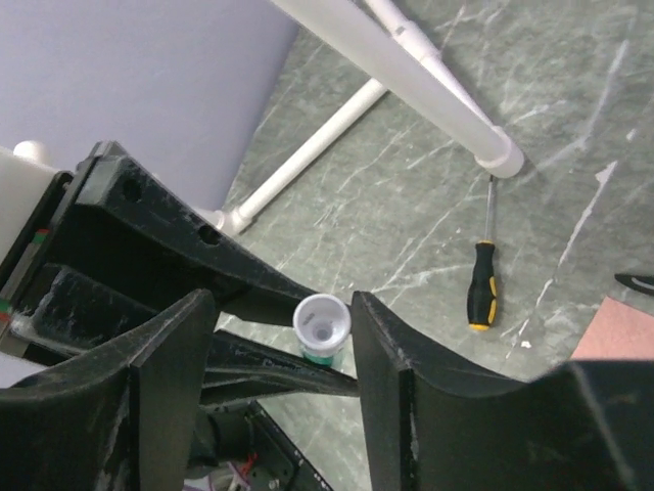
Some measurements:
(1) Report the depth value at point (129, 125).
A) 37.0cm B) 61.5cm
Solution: B)
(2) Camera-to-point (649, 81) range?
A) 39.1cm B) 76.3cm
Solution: A)
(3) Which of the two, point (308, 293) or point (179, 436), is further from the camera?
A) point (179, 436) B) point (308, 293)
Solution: B)
